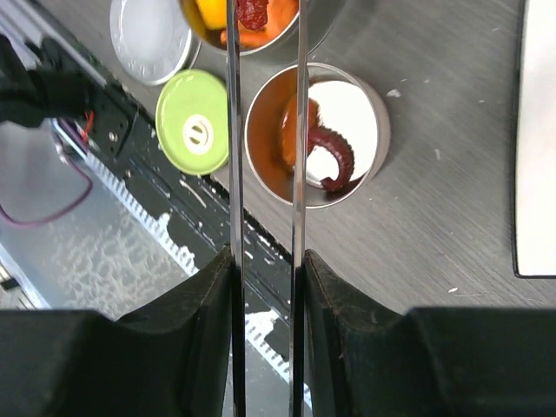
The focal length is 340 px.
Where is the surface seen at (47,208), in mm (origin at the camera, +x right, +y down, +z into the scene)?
(-390, -8, 583)

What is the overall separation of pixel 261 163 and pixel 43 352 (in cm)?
28.7

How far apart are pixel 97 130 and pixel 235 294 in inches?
17.60

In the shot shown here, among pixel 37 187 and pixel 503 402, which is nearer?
pixel 503 402

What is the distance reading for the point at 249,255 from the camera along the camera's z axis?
1.339 ft

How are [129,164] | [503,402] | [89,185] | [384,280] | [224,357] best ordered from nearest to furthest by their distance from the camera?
[503,402] → [224,357] → [384,280] → [129,164] → [89,185]

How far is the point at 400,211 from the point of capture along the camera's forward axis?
1.035ft

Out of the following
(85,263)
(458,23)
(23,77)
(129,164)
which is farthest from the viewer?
(85,263)

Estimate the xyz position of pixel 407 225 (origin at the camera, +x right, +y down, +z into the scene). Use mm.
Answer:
(125, 12, 315)

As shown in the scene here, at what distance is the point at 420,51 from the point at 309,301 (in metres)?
0.269

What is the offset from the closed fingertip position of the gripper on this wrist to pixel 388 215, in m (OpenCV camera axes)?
(0.111, -0.015, 0.172)

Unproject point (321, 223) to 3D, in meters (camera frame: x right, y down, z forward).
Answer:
(0.050, 0.012, 0.355)

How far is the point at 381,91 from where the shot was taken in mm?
299

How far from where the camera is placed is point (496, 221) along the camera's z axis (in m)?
0.281

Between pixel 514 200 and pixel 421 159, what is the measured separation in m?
0.077

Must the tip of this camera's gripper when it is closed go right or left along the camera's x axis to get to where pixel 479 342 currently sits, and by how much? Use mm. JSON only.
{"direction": "right", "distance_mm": 22}

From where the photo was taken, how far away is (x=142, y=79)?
404mm

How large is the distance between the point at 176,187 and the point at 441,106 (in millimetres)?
310

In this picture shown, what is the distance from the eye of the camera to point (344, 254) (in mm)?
351

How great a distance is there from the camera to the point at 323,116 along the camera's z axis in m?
0.323

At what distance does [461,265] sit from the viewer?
30.1 centimetres

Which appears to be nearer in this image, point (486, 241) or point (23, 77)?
point (486, 241)

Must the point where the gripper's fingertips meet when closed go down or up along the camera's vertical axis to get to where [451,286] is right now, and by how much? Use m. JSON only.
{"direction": "down", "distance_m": 0.050}

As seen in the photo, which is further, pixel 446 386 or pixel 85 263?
pixel 85 263

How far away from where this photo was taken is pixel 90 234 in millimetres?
542

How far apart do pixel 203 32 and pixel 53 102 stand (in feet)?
0.780

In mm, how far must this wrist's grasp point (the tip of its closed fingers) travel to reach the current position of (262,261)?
255
